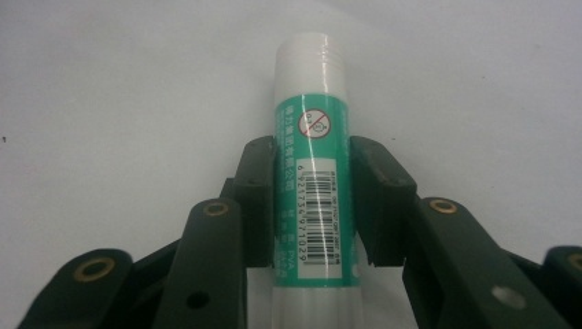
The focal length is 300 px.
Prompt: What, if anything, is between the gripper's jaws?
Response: A green and white tube that looks like a glue stick is between the jaws.

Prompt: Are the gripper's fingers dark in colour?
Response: Yes, they are dark.

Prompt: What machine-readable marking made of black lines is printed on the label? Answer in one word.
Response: Barcode

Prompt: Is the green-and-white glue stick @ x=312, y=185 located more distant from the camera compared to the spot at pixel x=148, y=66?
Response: No

